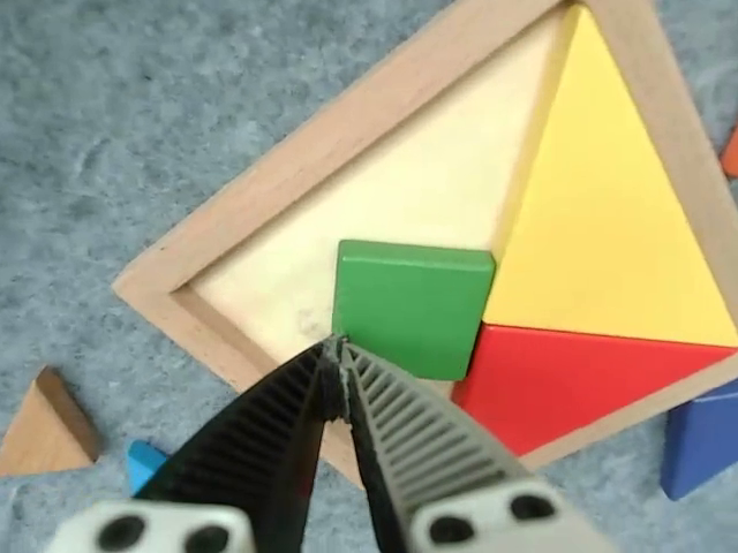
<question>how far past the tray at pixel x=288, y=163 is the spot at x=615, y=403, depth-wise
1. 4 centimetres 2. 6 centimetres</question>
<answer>1</answer>
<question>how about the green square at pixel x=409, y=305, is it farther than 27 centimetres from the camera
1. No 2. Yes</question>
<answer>1</answer>
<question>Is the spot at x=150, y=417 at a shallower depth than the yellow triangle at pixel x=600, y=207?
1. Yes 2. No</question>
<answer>2</answer>
